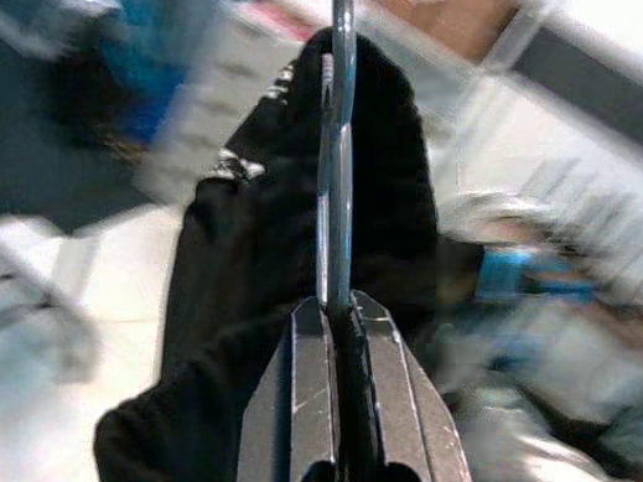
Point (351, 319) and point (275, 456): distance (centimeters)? 3.3
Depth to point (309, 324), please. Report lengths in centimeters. 8.8
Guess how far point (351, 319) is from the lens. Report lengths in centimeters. 9.3
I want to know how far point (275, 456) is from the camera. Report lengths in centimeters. 6.5
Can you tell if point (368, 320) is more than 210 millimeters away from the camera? no
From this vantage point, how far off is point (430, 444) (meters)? 0.068
